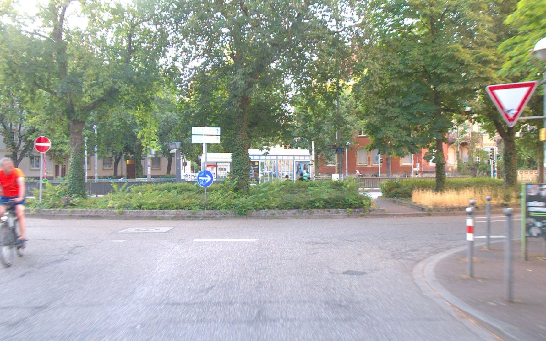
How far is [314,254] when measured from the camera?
9216 millimetres

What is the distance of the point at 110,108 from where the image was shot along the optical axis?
22795 millimetres

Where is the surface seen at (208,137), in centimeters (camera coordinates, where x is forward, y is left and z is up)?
(1805, 231, 113)

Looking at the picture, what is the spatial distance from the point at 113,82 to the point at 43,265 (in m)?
11.4

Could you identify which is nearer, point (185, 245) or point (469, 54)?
point (185, 245)

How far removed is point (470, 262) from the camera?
321 inches

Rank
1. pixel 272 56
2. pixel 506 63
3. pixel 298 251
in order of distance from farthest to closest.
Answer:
pixel 272 56 → pixel 506 63 → pixel 298 251

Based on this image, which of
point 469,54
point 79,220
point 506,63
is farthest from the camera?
point 469,54

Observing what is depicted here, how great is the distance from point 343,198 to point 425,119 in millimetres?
4726

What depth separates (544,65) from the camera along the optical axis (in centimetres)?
1025

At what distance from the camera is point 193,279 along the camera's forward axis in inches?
281

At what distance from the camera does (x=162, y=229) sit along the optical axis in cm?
1361

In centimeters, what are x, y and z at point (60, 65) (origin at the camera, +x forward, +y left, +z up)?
(2012, 844, 396)

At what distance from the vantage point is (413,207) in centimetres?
1979

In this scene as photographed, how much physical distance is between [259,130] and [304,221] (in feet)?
18.5

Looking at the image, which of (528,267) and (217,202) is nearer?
(528,267)

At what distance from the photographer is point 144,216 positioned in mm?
17554

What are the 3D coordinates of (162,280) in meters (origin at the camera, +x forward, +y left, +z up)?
(7.02, 1.52, -1.46)

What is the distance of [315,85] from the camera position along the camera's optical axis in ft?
76.7

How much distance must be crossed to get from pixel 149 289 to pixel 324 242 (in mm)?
5259

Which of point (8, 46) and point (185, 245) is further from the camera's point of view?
point (8, 46)

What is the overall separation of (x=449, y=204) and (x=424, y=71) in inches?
250

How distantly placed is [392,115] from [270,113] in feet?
18.0
